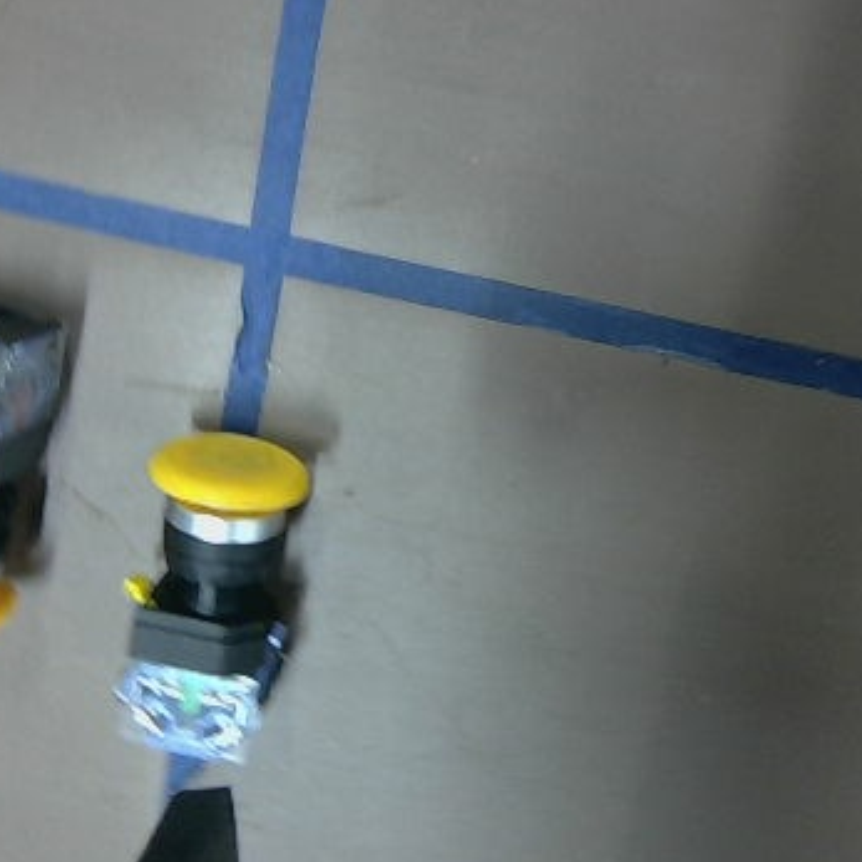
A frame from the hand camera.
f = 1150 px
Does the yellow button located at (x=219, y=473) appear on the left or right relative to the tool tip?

left

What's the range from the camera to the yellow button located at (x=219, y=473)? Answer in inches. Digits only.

10.8

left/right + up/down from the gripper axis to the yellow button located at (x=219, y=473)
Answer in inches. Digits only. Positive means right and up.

(-3.1, 1.0)

